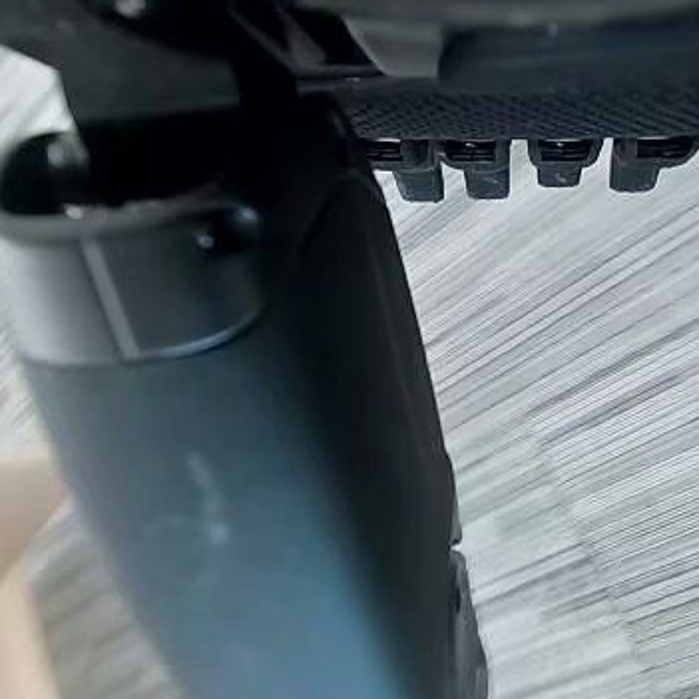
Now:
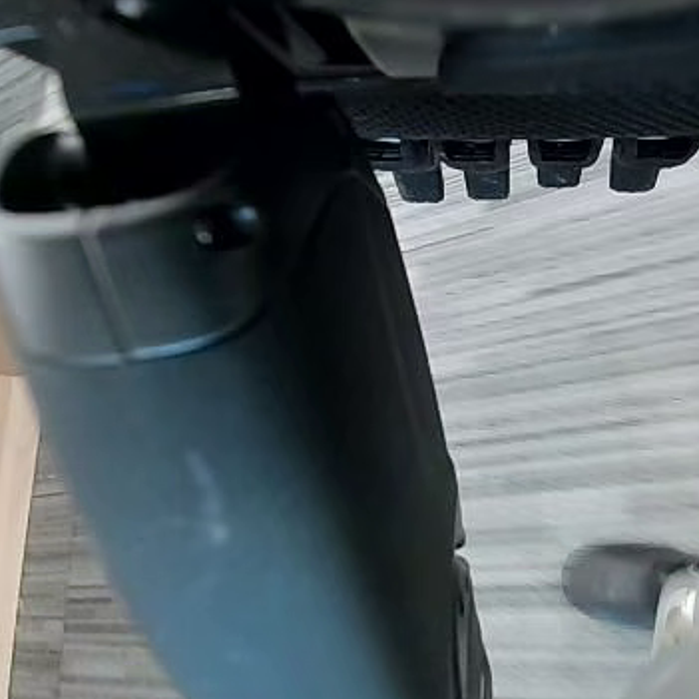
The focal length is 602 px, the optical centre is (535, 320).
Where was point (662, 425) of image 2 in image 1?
[493, 458]
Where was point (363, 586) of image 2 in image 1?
on the gripper
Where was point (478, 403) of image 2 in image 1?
hidden
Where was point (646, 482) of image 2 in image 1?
[497, 509]
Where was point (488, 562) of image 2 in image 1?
hidden
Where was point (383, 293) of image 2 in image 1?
on the gripper
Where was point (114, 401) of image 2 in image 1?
on the gripper
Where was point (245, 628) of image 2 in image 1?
on the gripper
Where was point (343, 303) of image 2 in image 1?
on the gripper
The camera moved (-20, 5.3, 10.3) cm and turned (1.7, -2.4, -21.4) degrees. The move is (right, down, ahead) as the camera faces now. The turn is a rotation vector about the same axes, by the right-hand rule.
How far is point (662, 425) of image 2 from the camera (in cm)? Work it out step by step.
In image 1: (493, 458)
Lens distortion: small
Corrected for the turn = (493, 458) rotated by (-1.7, 2.4, 21.4) degrees = (467, 456)
Shift in x = 467 − 662 = -195 px
Pixels from centre = 467 − 535 = -68 px
Depth = (focal length × move right − pixels from centre × move ahead) ÷ shift = (602 × (-20) − (-68) × 10.3) ÷ (-195) = (-12040 − (-700.4)) ÷ (-195) = -11339.6 ÷ (-195) = 58.2 cm
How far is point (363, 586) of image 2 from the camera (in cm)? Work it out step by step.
In image 1: it moves with the camera, so can't triangulate
Depth by eye ≈ 6.2 cm
